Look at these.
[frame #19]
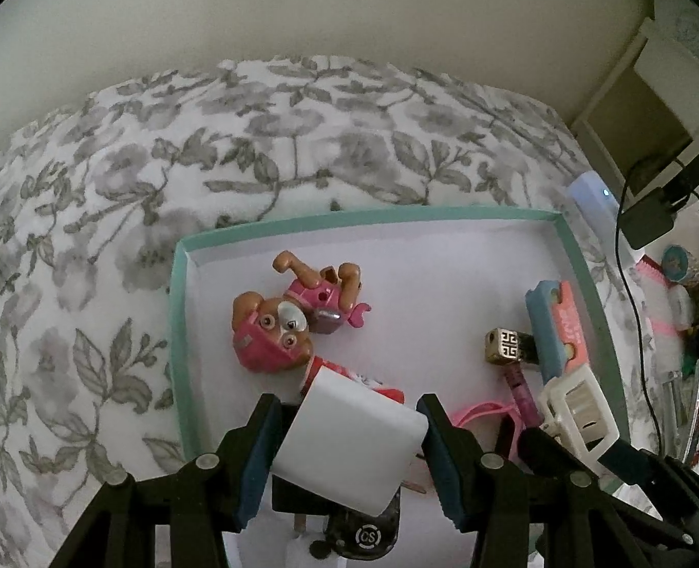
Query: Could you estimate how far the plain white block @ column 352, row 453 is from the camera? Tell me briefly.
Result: 8.9 cm, roughly.
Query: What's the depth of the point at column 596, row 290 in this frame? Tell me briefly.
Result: About 19.6 cm from the camera.
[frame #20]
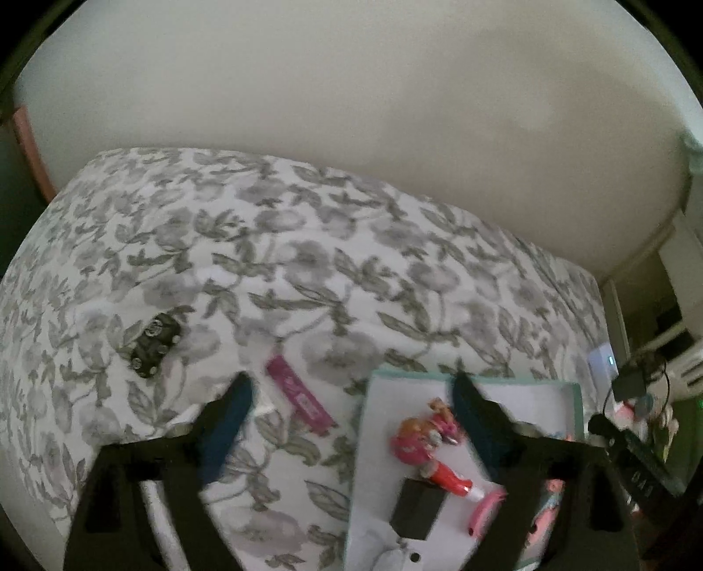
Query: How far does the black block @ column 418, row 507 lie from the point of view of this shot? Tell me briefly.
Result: Looks like 16.5 cm.
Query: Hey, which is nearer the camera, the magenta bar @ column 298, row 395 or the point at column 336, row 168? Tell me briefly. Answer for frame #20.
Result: That would be the magenta bar @ column 298, row 395.
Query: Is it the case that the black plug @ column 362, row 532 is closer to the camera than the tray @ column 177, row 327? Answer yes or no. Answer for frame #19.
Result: yes
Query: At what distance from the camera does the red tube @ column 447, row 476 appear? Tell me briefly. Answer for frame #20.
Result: Approximately 19.1 cm.
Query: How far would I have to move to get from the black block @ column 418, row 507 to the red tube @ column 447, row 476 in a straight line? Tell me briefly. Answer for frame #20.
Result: I get 4.2 cm.
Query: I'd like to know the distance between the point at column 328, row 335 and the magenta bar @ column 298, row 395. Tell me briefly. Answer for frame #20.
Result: I get 6.6 cm.
